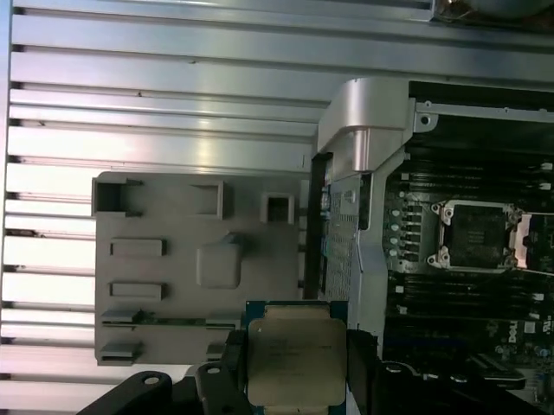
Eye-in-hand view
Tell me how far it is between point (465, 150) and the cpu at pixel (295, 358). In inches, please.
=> Estimated: 12.4 inches.
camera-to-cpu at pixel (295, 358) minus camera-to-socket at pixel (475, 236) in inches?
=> -8.5 inches, approximately.
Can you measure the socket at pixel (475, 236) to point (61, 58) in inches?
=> Approximately 19.1 inches.
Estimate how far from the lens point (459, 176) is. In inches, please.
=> Estimated at 14.3 inches.
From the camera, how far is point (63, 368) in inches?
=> Somewhere near 14.8 inches.
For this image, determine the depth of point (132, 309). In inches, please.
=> Maybe 14.4 inches.
